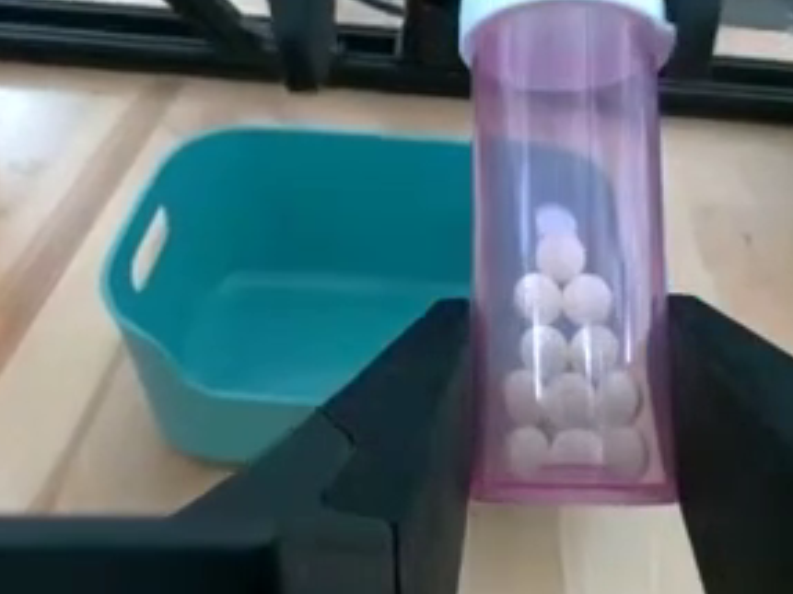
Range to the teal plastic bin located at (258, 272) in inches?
17.2
